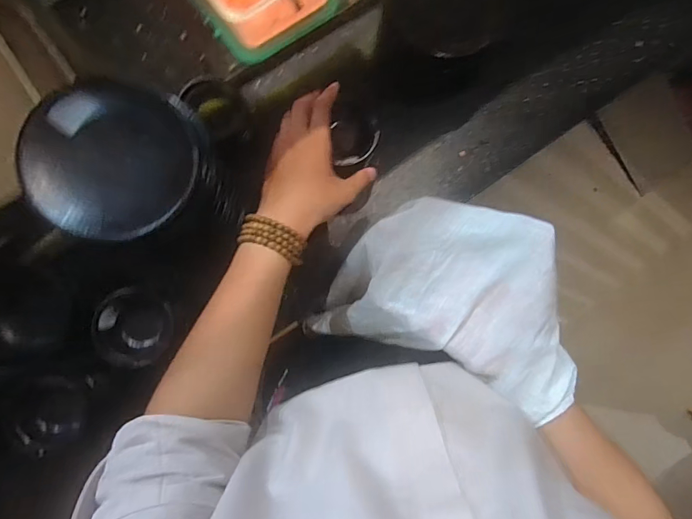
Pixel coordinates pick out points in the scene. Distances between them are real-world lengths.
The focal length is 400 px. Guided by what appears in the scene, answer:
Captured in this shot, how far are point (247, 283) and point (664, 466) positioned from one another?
1.901m

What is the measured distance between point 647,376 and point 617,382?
0.377ft

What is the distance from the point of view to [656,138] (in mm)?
1609

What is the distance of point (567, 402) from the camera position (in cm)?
35.1

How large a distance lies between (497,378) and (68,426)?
0.470 meters

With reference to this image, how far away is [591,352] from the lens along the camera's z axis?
1.664m

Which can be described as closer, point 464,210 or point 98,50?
point 464,210

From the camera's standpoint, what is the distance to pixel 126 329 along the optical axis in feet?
1.476

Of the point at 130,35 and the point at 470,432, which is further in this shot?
the point at 130,35

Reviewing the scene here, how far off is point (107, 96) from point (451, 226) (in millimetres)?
320

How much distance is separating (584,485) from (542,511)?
15.0cm

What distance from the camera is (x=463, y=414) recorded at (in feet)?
1.072

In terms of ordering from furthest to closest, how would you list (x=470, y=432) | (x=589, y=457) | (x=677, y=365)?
(x=677, y=365) → (x=589, y=457) → (x=470, y=432)

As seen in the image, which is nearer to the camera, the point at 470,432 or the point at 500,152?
the point at 470,432

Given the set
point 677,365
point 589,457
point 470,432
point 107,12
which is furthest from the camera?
point 677,365

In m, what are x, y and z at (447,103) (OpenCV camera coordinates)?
(0.153, -0.234, 0.582)

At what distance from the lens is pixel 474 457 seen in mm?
280

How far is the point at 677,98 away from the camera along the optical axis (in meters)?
1.488

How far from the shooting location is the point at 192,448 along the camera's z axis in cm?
29.0

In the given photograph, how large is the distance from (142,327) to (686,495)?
199.2 cm

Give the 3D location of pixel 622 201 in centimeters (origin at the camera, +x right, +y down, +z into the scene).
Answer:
(109.1, -23.1, 147.8)

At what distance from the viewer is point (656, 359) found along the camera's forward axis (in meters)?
1.539

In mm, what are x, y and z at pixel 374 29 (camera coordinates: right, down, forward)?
(43, -337, 579)
